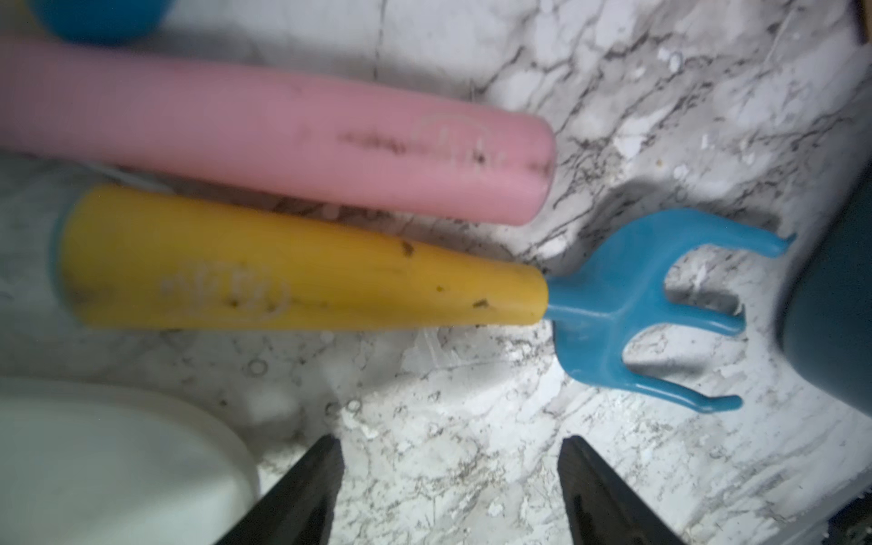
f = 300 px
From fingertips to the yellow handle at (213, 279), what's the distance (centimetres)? 7.7 cm.
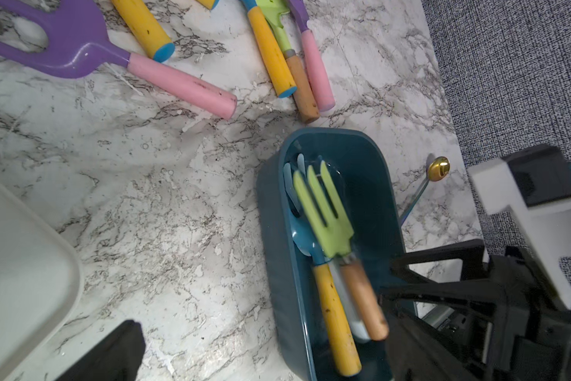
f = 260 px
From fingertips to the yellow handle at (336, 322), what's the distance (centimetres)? 19.2 cm.
